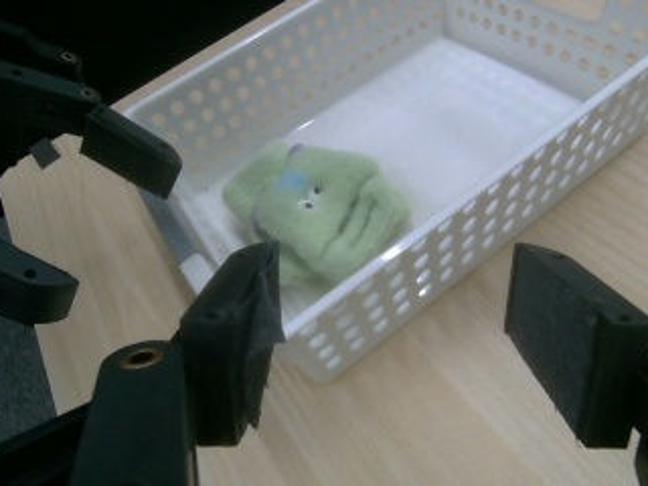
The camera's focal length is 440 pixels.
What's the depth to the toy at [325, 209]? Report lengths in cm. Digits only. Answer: 24.1
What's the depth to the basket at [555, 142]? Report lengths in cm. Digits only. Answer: 19.7
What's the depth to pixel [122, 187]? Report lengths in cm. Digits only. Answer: 37.9
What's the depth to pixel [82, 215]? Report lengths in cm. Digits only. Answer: 37.3
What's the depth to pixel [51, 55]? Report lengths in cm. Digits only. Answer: 18.6
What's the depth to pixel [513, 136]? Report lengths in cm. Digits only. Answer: 29.1
